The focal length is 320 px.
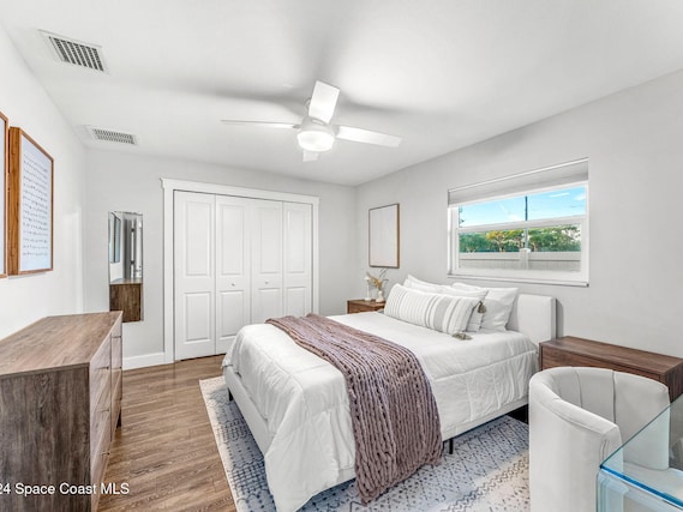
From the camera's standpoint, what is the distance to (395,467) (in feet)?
5.90

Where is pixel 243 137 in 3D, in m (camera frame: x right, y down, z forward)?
(-0.98, -1.19, 3.21)

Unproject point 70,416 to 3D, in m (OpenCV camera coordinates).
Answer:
(-1.03, 0.61, 1.23)

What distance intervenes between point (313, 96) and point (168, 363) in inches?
140

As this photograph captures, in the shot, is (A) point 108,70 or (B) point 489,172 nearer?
(A) point 108,70

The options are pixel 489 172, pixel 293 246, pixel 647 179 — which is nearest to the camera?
pixel 647 179

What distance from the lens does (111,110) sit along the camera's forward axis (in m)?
2.64

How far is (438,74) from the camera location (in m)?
2.06

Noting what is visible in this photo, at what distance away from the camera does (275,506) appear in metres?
1.66

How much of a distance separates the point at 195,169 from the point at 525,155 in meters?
3.75

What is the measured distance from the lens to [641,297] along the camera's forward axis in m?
2.17

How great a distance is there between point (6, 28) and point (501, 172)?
142 inches

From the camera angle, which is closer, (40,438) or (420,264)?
(40,438)

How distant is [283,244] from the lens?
15.4 feet

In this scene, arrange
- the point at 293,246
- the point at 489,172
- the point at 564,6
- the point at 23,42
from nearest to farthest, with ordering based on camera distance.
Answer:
the point at 564,6 → the point at 23,42 → the point at 489,172 → the point at 293,246

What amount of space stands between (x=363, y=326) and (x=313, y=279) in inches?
81.7

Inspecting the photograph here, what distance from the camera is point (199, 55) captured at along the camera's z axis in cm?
191

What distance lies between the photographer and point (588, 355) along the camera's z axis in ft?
6.92

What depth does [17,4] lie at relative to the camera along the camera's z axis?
5.07 feet

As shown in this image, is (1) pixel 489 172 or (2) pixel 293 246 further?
(2) pixel 293 246

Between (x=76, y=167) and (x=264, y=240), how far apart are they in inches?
83.9

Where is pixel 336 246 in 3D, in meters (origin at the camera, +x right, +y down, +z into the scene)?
(-0.07, -0.16, 5.19)

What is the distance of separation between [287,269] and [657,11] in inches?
166
